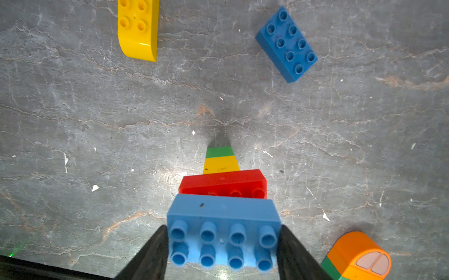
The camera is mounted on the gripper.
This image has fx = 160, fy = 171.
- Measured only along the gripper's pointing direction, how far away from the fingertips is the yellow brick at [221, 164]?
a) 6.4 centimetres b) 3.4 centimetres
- a
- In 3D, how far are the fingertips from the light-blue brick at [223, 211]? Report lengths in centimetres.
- 1.6 centimetres
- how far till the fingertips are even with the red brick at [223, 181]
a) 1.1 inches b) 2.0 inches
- a
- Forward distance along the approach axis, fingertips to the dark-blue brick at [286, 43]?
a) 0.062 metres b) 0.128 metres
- b
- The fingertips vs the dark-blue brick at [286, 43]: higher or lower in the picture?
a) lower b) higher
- a
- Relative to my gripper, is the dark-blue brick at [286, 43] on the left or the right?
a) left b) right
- b
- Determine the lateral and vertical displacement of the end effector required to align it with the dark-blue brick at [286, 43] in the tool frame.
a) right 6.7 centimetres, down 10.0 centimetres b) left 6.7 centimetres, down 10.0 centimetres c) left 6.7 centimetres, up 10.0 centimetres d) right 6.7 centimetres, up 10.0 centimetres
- d
